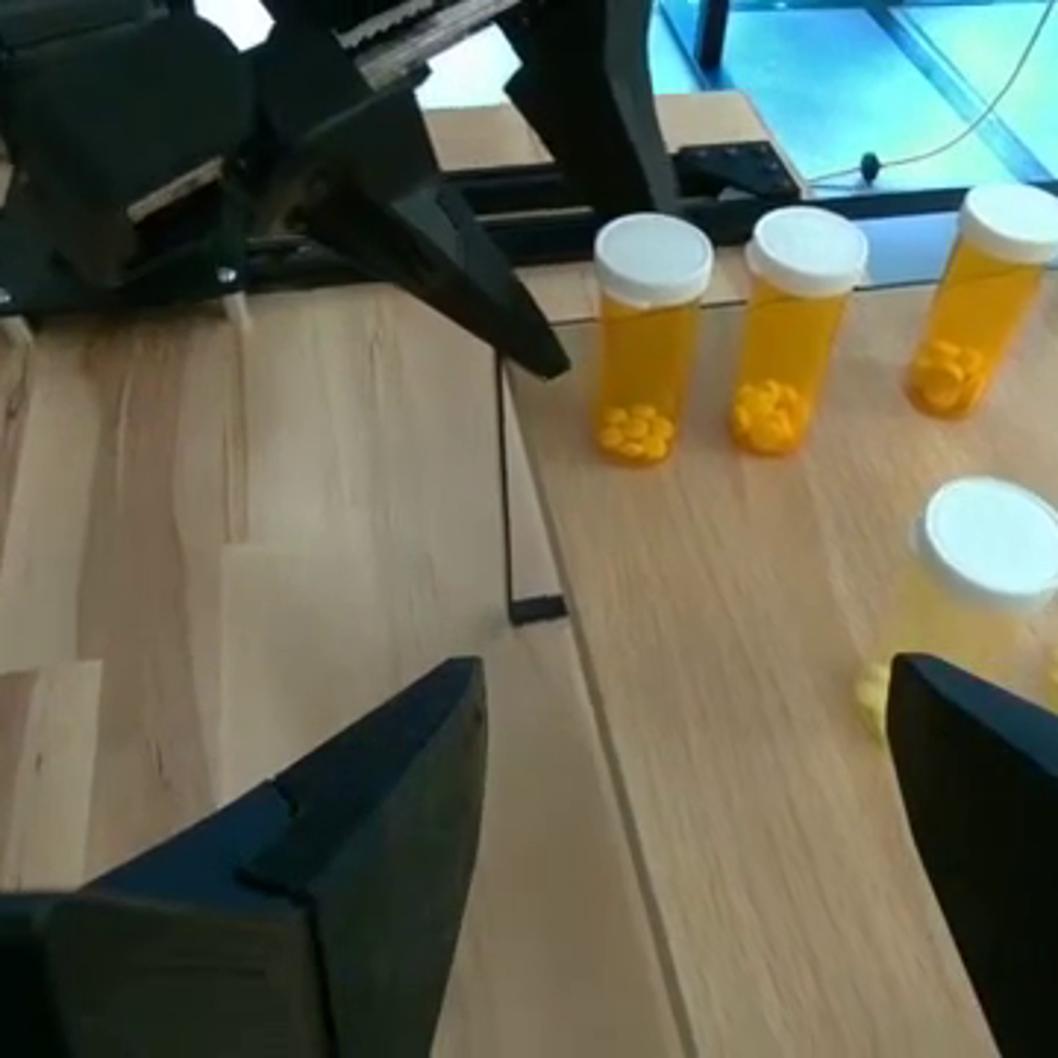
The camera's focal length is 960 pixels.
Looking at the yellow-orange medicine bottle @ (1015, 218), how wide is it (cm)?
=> ~2.3 centimeters.
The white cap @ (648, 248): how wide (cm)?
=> ~2.6 centimeters.
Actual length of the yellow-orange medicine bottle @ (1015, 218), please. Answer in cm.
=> ~6.4 centimeters.
